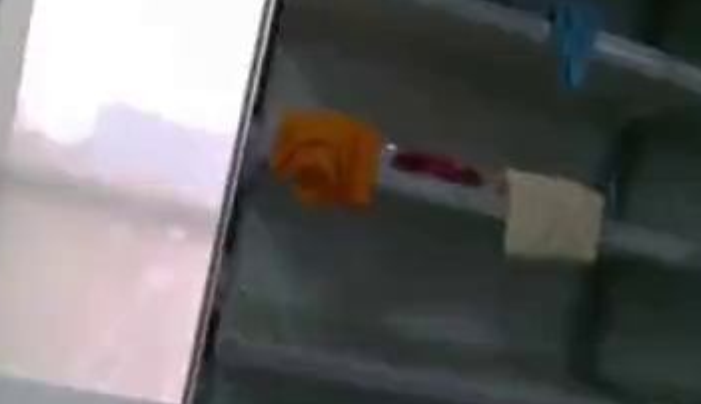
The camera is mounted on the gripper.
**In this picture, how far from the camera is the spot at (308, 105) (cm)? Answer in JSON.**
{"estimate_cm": 156.3}

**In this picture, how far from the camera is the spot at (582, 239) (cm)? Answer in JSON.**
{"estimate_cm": 127.4}

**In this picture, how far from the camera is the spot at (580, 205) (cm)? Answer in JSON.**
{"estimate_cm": 127.4}

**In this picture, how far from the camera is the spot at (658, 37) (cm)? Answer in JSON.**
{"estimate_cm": 173.4}

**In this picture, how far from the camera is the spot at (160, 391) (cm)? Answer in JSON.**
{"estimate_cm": 169.3}

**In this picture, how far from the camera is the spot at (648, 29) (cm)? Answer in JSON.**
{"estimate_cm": 175.0}

